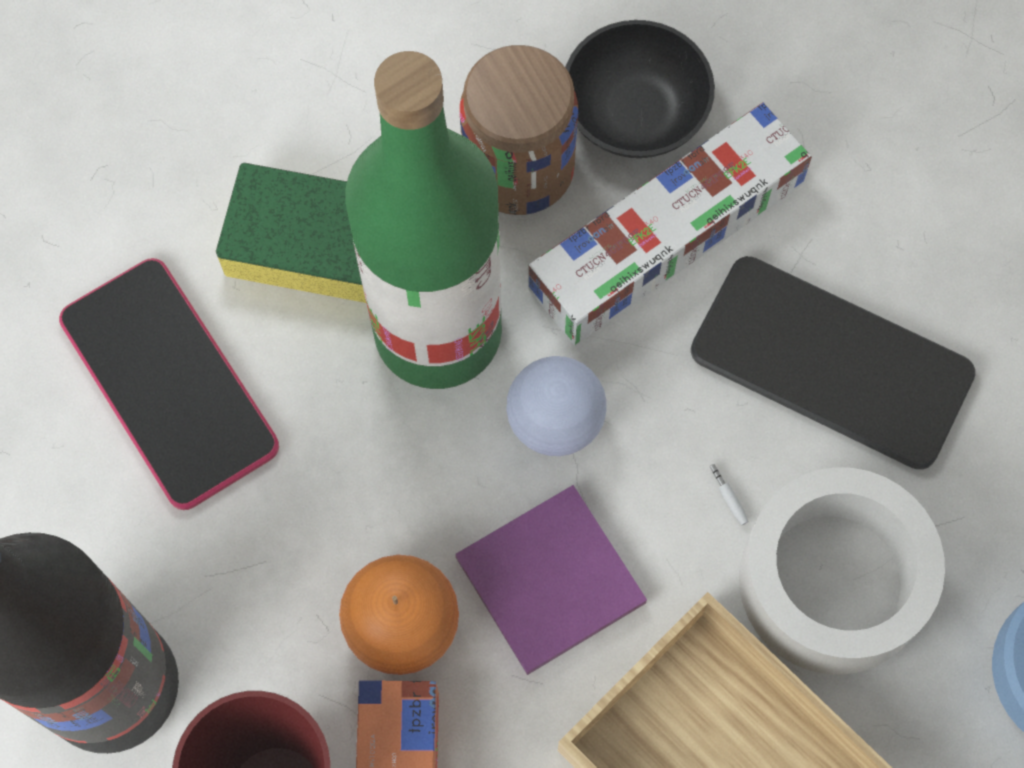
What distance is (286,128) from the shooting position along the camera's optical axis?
1.136 meters

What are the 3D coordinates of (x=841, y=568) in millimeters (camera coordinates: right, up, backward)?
(186, -104, -1042)

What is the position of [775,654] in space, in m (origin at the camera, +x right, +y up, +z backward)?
(0.147, -0.150, -1.026)

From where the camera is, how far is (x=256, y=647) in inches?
40.50

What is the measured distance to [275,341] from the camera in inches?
42.89

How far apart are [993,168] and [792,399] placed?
0.200 meters

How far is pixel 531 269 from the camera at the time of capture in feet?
3.492

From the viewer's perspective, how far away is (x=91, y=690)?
87.3cm

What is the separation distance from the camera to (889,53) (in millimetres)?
1151

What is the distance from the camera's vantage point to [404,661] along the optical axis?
38.63 inches

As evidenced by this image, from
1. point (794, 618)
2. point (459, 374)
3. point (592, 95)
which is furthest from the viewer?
point (592, 95)

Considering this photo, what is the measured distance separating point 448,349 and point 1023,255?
0.357 meters

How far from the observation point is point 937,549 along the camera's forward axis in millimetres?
996

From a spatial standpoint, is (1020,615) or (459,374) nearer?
(1020,615)

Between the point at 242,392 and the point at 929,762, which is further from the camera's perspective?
the point at 242,392

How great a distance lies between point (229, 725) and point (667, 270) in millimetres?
364

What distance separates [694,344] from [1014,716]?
0.274m
